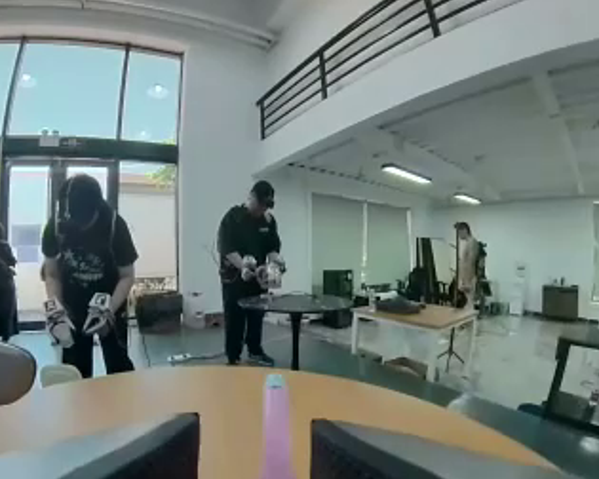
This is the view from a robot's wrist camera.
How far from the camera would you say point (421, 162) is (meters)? Somewhere near 4.052 meters.
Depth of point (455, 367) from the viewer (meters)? It's about 2.688 meters away.
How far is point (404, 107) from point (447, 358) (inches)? About 102.9 inches apart.
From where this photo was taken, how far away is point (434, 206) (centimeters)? Approximately 638.4 centimeters.
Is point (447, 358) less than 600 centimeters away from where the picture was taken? Yep
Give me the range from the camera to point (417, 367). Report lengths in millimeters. That's 2290 millimeters.
